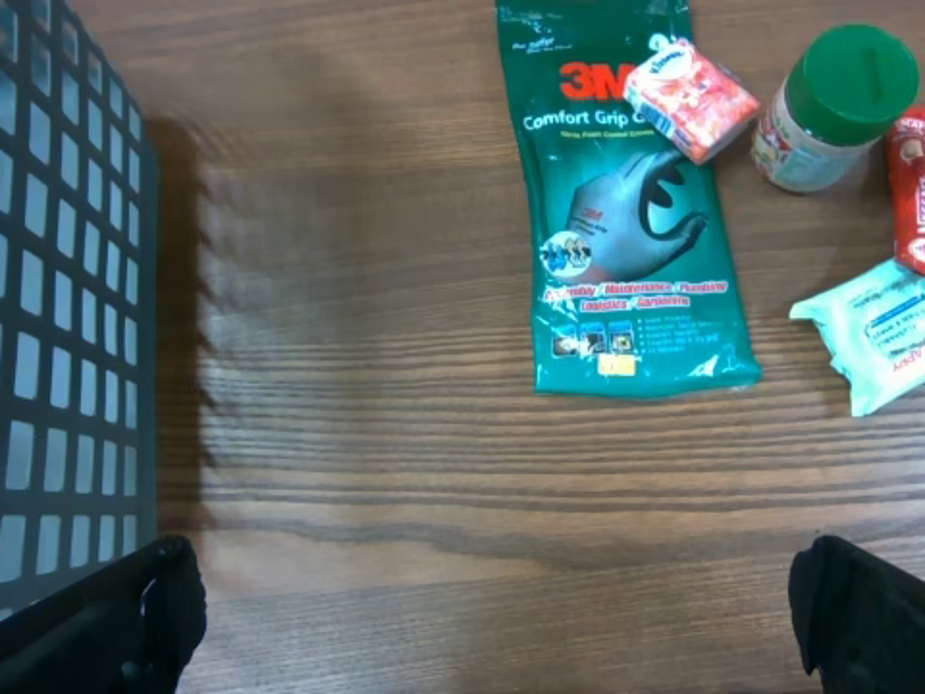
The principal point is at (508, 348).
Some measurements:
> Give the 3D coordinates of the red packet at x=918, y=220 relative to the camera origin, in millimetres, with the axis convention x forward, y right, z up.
(378, 251, 78)
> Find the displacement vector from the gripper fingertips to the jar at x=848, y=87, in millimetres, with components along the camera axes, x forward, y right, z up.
(251, 192, 179)
